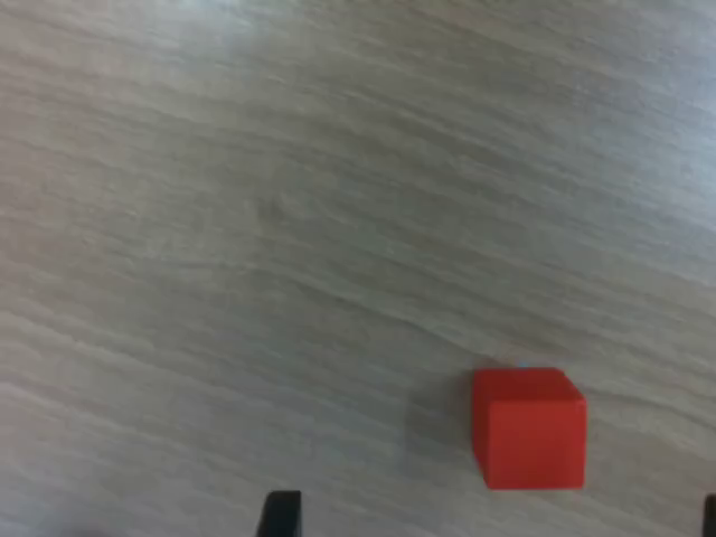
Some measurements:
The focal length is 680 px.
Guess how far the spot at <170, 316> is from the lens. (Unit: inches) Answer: 8
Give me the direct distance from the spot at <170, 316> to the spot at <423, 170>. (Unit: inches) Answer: 3
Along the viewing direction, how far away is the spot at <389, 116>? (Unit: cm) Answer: 19
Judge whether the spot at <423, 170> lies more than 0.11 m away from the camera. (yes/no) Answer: Yes.
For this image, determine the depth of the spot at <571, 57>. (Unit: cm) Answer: 19
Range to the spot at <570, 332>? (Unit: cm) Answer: 20
